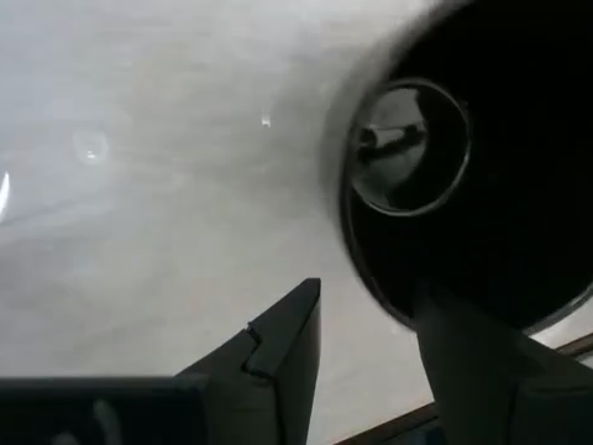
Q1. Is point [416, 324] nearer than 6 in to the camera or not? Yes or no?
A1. yes

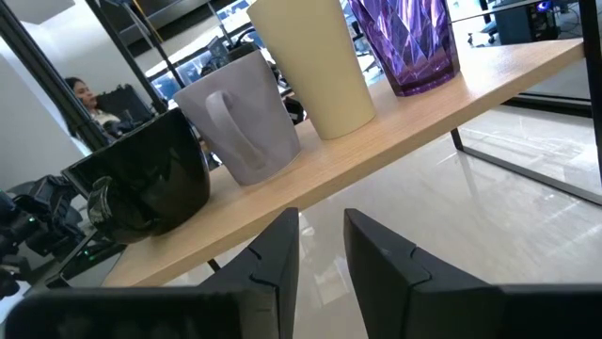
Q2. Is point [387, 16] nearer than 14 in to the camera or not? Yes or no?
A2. yes

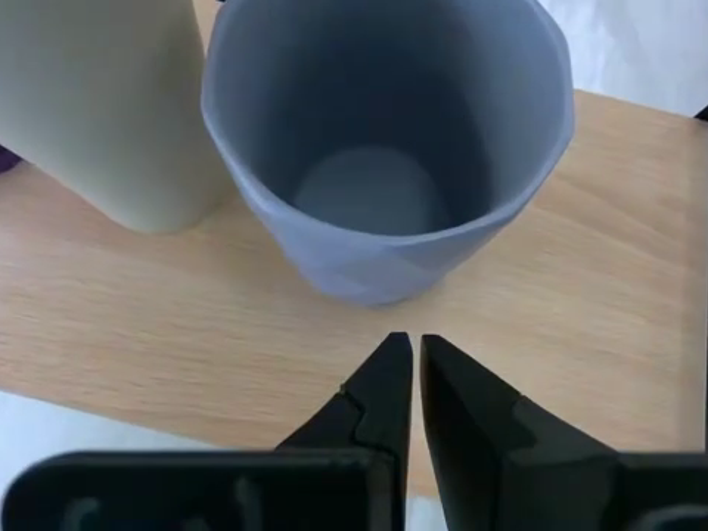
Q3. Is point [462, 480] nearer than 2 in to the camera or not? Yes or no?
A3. no

